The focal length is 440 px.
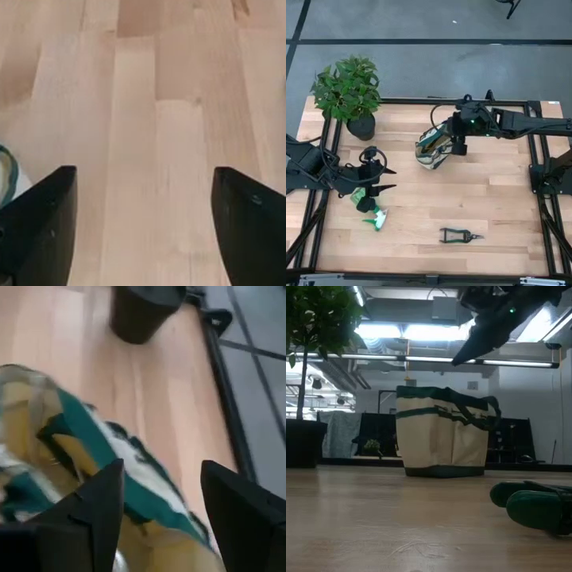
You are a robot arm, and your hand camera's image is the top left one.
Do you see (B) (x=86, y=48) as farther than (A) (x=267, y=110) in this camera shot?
Yes

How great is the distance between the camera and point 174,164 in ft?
1.408

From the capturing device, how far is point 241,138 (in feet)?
1.437

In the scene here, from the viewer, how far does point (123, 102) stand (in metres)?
0.476

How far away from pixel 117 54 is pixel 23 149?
0.522ft

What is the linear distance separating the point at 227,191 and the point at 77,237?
31.7 cm

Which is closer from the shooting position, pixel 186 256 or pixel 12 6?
pixel 186 256

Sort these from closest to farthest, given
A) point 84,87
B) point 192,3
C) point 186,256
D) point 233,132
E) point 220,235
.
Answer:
point 220,235, point 186,256, point 233,132, point 84,87, point 192,3

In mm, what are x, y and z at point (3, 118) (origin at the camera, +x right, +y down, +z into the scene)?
(-157, -27, 479)

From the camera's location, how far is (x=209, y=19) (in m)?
0.535

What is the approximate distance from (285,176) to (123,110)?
0.172 metres

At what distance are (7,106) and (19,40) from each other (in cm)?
10.9

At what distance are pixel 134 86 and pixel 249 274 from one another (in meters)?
0.410

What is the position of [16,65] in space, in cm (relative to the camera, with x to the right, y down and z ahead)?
(-15.6, -9.5, 52.4)

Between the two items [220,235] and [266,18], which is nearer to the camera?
[220,235]

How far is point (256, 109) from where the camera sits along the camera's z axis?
0.456m

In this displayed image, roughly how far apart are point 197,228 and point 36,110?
21.8 cm

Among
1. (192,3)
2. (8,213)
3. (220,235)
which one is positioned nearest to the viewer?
(8,213)

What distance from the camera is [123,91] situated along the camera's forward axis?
1.589ft

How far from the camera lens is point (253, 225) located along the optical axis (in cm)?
8.6

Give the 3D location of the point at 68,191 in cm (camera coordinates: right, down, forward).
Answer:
(-1.5, 1.0, 9.0)

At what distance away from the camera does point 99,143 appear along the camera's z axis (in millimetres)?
450

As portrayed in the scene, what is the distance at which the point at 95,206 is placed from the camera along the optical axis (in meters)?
0.412
